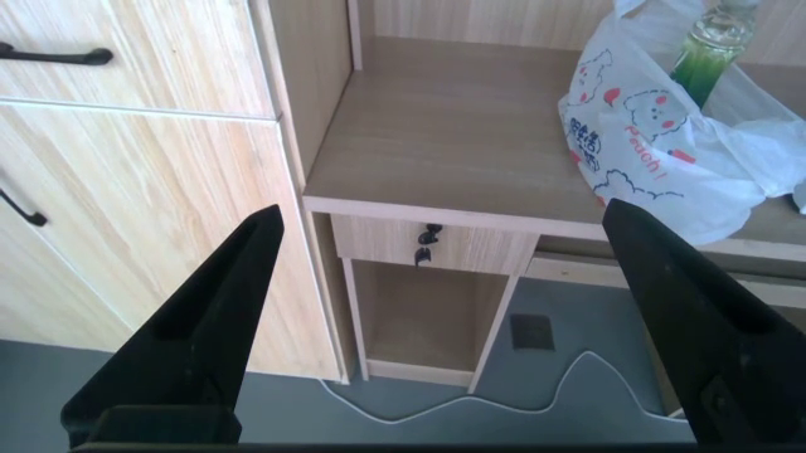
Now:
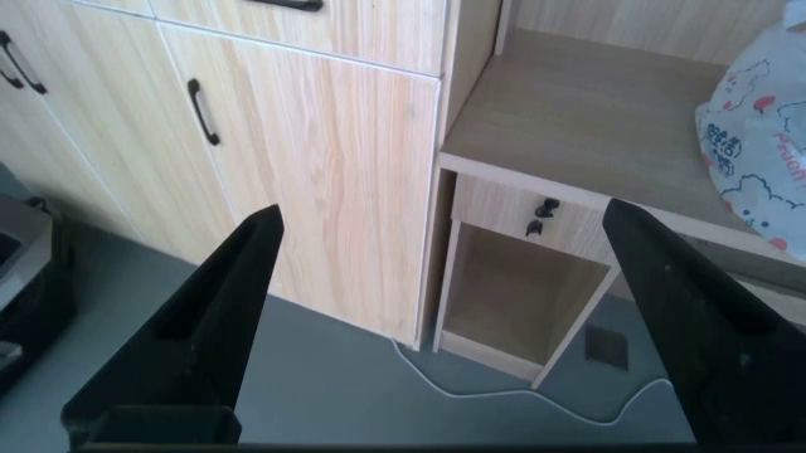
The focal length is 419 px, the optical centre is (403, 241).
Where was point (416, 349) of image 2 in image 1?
[345, 382]
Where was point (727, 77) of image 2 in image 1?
[579, 68]
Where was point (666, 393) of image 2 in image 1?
[595, 366]
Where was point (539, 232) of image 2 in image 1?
[429, 258]
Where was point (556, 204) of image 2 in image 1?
[438, 228]
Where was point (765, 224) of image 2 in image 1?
hidden
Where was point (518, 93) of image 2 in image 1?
[381, 111]
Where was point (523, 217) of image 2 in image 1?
[409, 245]
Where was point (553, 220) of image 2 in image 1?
[440, 244]
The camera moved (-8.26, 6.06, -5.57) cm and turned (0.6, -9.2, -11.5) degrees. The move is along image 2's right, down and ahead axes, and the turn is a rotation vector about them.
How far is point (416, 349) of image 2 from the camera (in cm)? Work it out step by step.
Same point in image 1: (345, 382)
Lens distortion: small
Corrected for the turn = (345, 382) rotated by (-0.6, 9.2, 11.5) degrees = (385, 377)
Parallax in x = 385 - 416 = -31 px
Pixels from centre = 385 - 403 = -18 px
Depth = (focal length × move right - pixels from centre × move ahead) / parallax = (419 × (-8.26) - (-18) × (-5.57)) / (-31) = (-3460.94 - 100.26) / (-31) = -3561.2 / (-31) = 114.9 cm
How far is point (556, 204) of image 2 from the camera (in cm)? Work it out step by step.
Same point in image 1: (438, 228)
Lens distortion: small
Corrected for the turn = (438, 228) rotated by (-0.6, 9.2, 11.5) degrees = (508, 246)
Parallax in x = 508 - 556 = -48 px
Pixels from centre = 508 - 403 = 105 px
Depth = (focal length × move right - pixels from centre × move ahead) / parallax = (419 × (-8.26) - 105 × (-5.57)) / (-48) = (-3460.94 - (-584.85)) / (-48) = -2876.09 / (-48) = 59.9 cm
